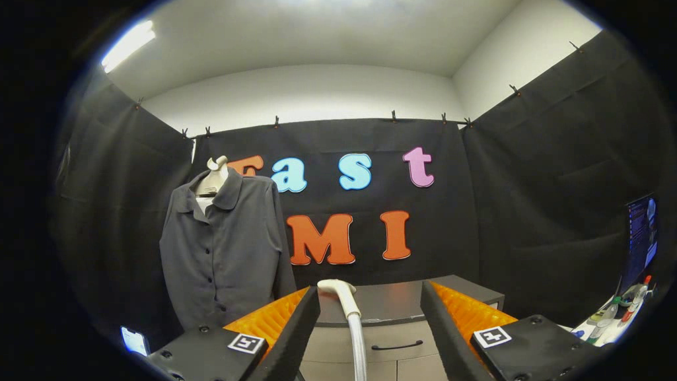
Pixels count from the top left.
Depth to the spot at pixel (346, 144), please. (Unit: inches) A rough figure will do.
~53 in
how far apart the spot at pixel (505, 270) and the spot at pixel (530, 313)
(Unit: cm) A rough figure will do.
~37 cm
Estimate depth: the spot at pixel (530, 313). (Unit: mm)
~581 mm
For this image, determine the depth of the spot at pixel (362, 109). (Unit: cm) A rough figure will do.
~226 cm
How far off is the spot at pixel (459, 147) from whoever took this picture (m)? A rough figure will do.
~1.34 m
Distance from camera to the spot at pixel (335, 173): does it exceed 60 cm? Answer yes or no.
yes
